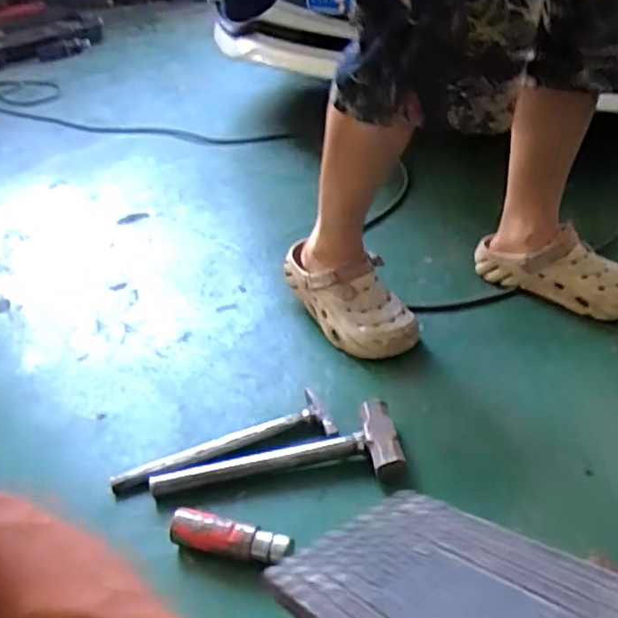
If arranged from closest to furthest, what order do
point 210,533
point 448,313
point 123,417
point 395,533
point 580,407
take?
1. point 395,533
2. point 210,533
3. point 580,407
4. point 123,417
5. point 448,313

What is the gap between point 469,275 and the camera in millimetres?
1146

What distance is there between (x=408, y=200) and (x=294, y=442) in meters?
0.73

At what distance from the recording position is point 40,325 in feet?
3.89

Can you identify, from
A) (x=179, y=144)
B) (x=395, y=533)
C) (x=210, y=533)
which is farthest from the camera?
(x=179, y=144)

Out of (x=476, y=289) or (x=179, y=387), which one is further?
(x=476, y=289)

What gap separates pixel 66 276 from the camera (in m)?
1.34

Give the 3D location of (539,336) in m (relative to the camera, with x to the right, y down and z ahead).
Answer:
(0.365, 0.044, 1.009)

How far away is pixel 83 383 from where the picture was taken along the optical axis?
1.03 meters

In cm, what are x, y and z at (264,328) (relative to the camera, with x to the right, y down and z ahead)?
(-7.6, 3.3, 108.1)

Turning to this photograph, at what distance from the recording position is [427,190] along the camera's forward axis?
139.0 centimetres

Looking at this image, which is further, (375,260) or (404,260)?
(404,260)

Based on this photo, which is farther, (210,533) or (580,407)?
(580,407)

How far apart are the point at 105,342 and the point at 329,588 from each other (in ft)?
3.03

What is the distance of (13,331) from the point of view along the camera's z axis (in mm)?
1193

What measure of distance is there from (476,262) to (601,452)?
445 millimetres

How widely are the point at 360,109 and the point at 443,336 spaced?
398 millimetres

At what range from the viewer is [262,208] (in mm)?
1541

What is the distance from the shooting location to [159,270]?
128.0 cm

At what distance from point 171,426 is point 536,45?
724 mm

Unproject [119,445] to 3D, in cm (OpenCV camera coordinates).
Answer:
(-26.9, 19.4, 90.3)

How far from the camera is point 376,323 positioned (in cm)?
99.3

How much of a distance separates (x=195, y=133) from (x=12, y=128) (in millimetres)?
916
